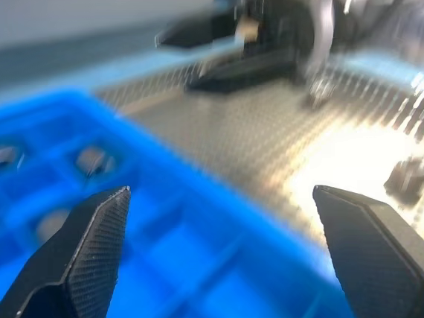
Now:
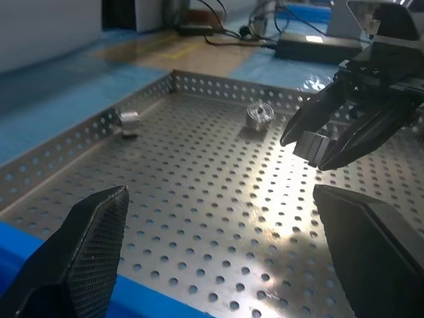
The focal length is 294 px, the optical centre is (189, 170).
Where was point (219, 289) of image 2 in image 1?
hidden
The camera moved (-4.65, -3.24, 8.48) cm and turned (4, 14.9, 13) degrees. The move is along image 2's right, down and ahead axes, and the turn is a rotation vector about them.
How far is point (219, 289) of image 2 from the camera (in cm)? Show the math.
Match in image 1: hidden, so can't triangulate
Depth by eye ≈ 19.5 cm
